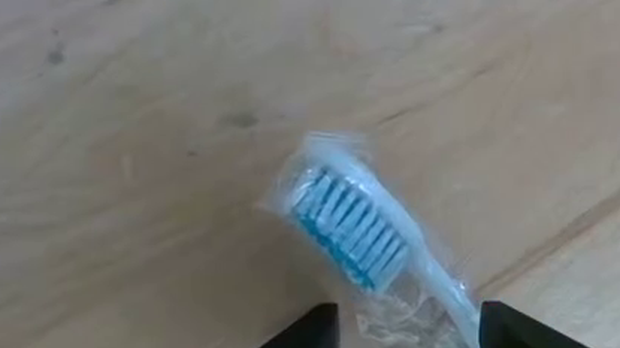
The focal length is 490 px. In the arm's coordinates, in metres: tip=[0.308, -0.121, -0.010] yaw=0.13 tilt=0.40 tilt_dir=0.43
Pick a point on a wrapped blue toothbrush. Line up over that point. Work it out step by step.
Wrapped blue toothbrush: pixel (356, 232)
Where the gripper would land: (405, 317)
Error right in the picture ≈ -0.012 m
Error up in the picture ≈ 0.022 m
Picture right, in the arm's axes = (cos(yaw), sin(yaw)) = (cos(0.13), sin(0.13)) = (0.992, 0.130)
Picture up, in the arm's axes = (-sin(yaw), cos(yaw)) = (-0.130, 0.992)
Move = error right × picture right + error up × picture up = -0.012 × (0.992, 0.130) + 0.022 × (-0.130, 0.992) = (-0.015, 0.020) m
Target = tip + move = (0.308, -0.121) + (-0.015, 0.020) = (0.293, -0.101) m
Distance to move = √((-0.015)² + 0.020²) = 0.025 m
Lined up to begin with (within 0.02 m)? 0.025 ≥ 0.02, so no
